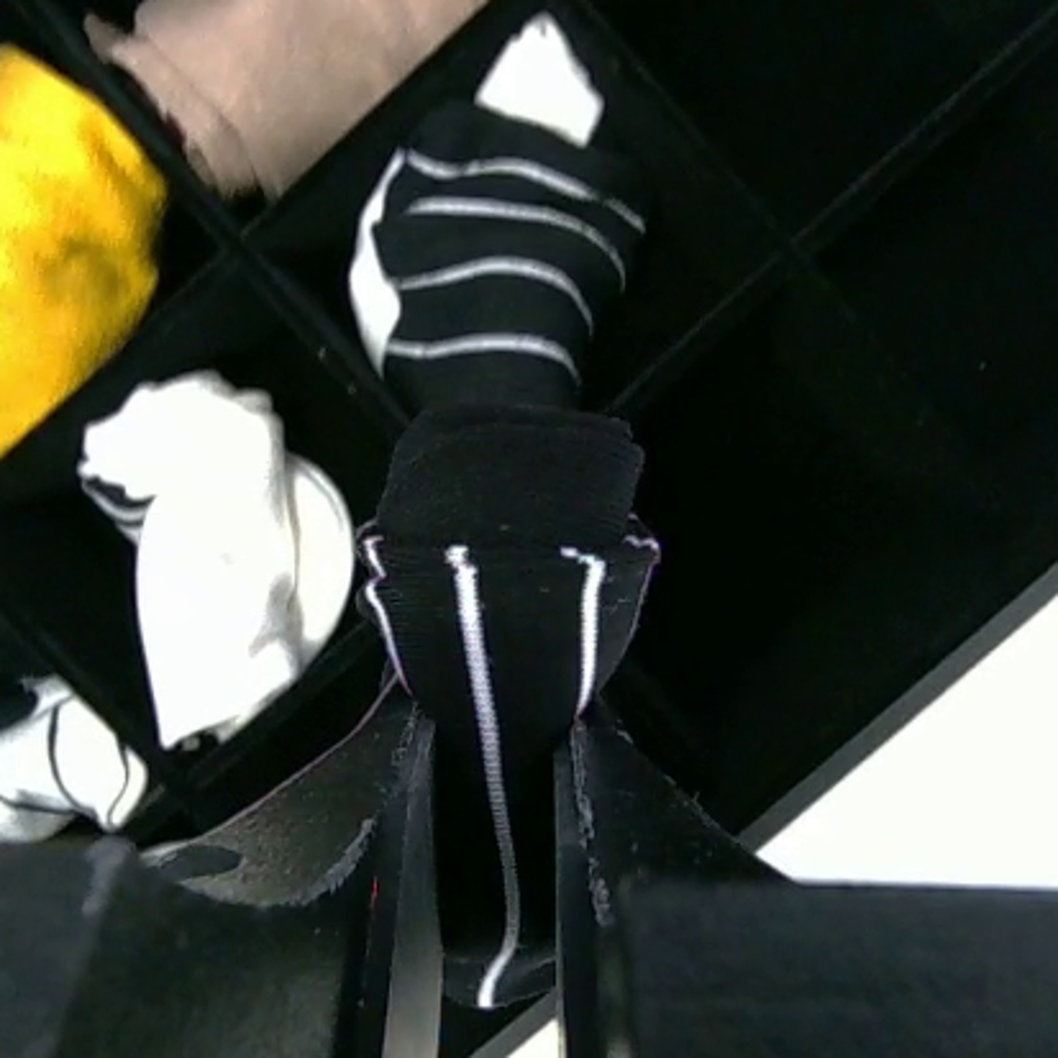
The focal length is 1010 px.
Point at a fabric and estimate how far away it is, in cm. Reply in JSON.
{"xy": [29, 272], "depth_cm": 21.4}
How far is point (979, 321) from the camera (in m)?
0.254
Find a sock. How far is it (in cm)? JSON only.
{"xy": [239, 529], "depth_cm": 22.7}
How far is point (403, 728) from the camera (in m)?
0.110
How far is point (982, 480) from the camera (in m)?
0.212
